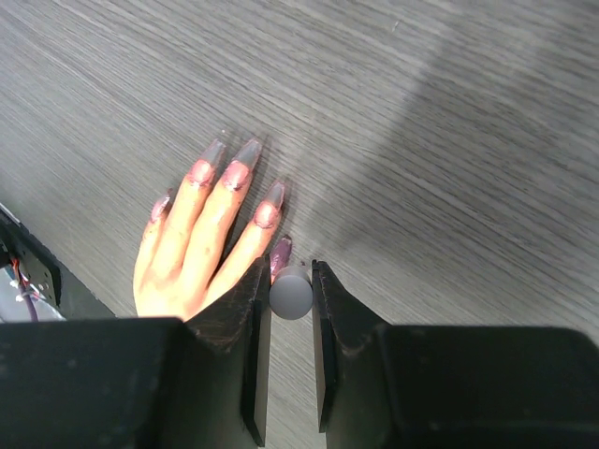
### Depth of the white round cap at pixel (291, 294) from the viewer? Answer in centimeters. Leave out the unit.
12.7

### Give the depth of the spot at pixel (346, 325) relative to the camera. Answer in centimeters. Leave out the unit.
7.8

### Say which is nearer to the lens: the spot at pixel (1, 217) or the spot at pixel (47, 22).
spot at pixel (47, 22)

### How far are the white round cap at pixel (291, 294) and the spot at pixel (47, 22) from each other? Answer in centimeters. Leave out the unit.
22.5

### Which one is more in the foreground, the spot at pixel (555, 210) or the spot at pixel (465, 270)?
spot at pixel (555, 210)

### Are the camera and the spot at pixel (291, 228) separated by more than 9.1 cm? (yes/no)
yes

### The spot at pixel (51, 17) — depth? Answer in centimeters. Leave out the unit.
21.1

